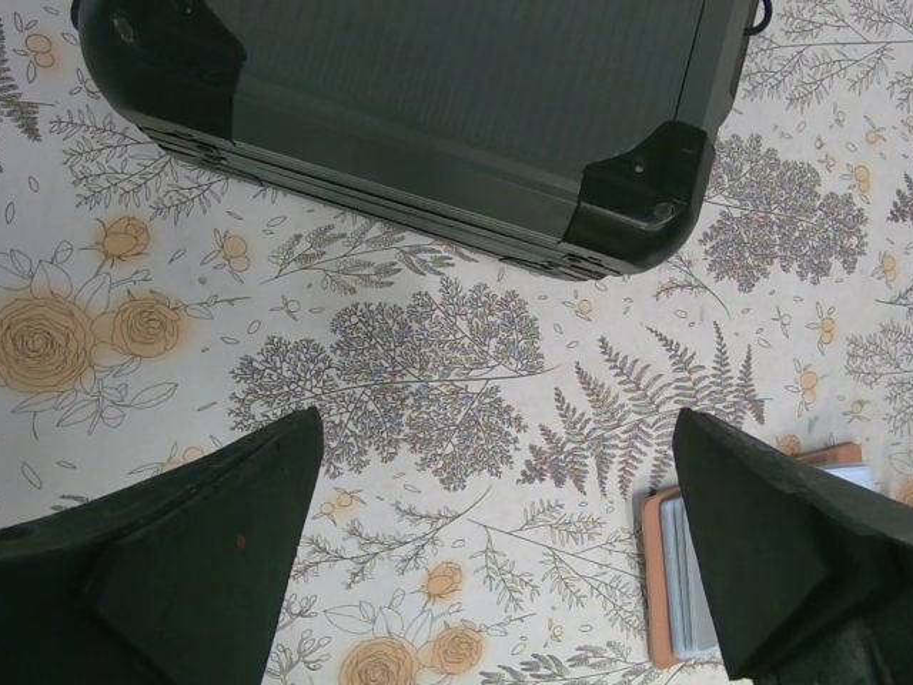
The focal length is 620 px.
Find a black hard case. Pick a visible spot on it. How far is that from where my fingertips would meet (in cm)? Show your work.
Where the fingertips would meet: at (501, 426), depth ≈ 14.9 cm
Black hard case: at (501, 122), depth ≈ 20.0 cm
Forward = object depth - fingertip depth = 20.0 - 14.9 = 5.1 cm
Right of the fingertips ≈ -0.1 cm
Down from the fingertips ≈ -9.3 cm
Straight-line distance = sqrt(forward^2 + right^2 + down^2) = sqrt(5.1^2 + (-0.1)^2 + (-9.3)^2) = 10.6 cm
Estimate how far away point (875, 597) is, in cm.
7.0
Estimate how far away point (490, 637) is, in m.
0.325
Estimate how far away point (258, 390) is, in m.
0.285
